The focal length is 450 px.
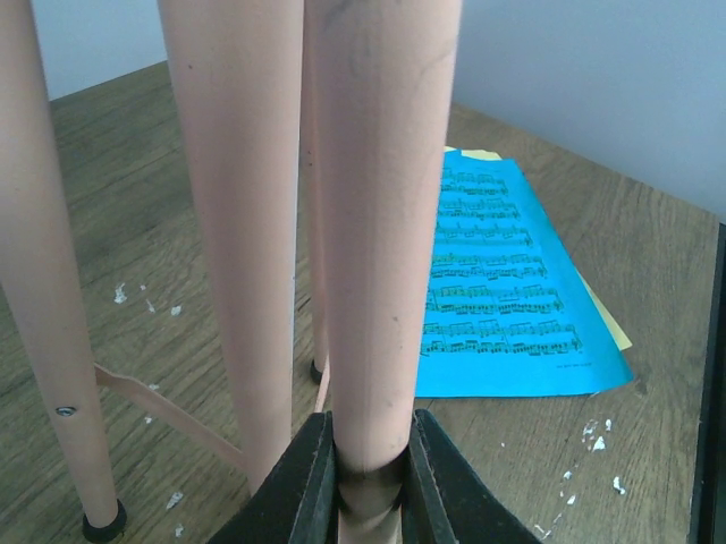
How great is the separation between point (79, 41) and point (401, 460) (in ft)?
2.010

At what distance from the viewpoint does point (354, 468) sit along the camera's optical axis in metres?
0.067

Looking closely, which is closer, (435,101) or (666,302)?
(435,101)

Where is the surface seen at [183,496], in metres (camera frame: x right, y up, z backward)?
(-0.106, -0.127, -0.253)

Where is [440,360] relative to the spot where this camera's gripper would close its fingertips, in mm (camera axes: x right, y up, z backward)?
(54, -29, -239)

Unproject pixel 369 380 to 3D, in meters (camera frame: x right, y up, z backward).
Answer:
(0.000, -0.016, -0.066)

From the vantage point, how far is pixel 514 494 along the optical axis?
279 mm

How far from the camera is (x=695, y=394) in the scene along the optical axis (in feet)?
1.147

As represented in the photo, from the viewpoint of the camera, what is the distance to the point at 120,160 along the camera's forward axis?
17.43 inches

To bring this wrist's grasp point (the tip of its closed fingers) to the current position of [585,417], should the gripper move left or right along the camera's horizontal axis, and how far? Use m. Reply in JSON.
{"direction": "right", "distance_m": 0.159}

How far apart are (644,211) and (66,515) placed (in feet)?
1.945

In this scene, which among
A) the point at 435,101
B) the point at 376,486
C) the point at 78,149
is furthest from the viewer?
the point at 78,149

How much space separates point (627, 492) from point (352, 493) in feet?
1.015

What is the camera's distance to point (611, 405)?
33.2 centimetres

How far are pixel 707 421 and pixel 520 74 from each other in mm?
472

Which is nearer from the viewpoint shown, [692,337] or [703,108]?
[692,337]

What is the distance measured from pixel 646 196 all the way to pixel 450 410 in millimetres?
401

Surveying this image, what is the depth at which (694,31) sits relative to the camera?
1.567 feet

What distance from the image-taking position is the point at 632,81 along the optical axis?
0.535 metres

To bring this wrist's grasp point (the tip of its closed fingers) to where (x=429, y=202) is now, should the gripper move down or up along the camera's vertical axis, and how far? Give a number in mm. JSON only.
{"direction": "up", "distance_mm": 44}

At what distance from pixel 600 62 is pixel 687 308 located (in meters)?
0.321

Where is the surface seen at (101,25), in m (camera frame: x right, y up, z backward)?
(-0.306, 0.289, -0.506)

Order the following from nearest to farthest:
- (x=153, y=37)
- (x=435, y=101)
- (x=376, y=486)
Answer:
(x=435, y=101) → (x=376, y=486) → (x=153, y=37)

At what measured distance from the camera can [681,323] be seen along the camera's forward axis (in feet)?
1.309

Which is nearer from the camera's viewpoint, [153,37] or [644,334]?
[644,334]

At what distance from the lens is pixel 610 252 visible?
45.2 centimetres

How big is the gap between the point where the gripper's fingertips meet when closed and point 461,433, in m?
0.227
